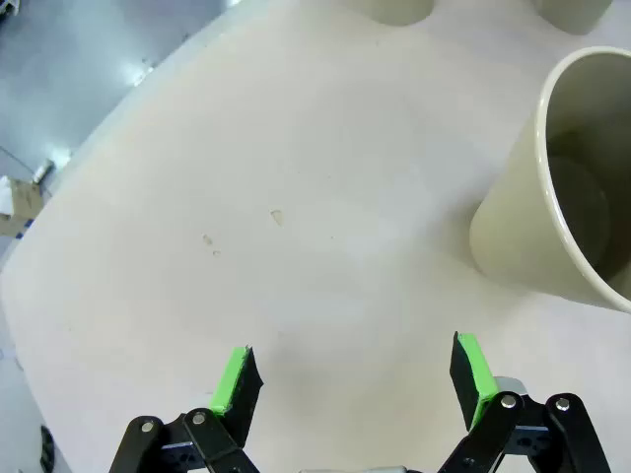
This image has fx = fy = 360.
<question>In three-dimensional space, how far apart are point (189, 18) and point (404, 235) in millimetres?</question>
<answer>1868 mm</answer>
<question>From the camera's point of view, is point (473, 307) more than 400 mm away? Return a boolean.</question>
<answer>false</answer>
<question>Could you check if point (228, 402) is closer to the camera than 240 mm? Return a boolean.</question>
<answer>true</answer>
